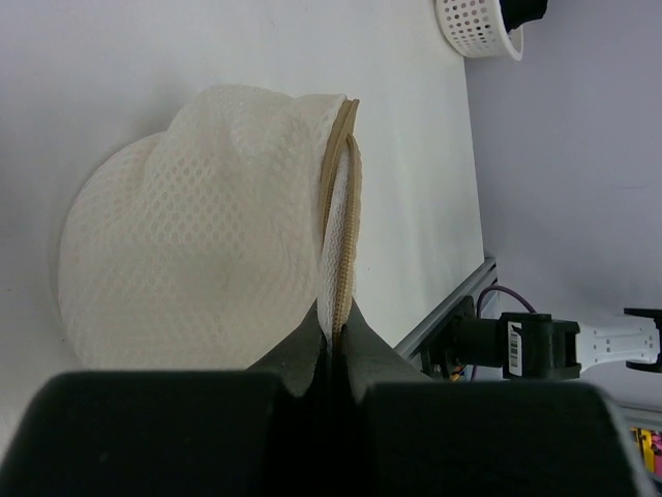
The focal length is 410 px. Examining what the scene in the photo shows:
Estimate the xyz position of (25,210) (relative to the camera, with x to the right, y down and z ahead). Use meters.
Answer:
(-0.123, -0.016, 0.158)

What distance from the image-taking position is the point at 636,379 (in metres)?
0.724

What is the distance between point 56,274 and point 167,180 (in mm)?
60

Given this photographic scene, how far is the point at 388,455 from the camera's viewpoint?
31 millimetres

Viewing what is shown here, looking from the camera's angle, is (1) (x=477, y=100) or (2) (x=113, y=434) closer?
(2) (x=113, y=434)

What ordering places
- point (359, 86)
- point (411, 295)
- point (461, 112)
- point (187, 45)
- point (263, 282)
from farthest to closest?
point (461, 112), point (411, 295), point (359, 86), point (187, 45), point (263, 282)

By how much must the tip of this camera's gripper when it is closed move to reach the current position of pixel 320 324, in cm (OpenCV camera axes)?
(-0.3, 0.1, -4.0)

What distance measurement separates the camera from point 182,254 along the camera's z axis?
0.170 m

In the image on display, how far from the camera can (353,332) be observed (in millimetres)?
103

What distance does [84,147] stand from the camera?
177 millimetres

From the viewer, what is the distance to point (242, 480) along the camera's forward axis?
1.14 inches

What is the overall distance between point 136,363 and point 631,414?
0.859m

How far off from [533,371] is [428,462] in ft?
1.597

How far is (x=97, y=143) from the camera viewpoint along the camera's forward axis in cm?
18.2

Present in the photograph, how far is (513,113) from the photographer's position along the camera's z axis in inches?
28.65

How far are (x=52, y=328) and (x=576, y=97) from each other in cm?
78.2

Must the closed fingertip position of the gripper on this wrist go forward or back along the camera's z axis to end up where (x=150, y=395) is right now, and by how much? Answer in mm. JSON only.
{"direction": "back", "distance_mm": 116}

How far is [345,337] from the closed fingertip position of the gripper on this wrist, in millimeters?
50

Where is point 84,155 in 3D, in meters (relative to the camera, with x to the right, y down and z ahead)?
(-0.111, -0.042, 0.177)

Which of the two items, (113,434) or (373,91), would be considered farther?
(373,91)

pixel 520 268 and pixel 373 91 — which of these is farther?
pixel 520 268

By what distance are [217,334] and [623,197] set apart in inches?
29.14

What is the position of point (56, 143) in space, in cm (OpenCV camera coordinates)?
(-11.7, -4.5, 16.8)

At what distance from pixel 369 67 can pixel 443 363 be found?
0.352 metres

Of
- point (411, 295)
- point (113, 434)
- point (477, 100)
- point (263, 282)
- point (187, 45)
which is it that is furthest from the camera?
point (477, 100)

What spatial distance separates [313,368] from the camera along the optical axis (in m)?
0.080

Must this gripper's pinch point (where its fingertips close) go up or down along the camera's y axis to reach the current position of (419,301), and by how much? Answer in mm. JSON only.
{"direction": "down", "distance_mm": 43}
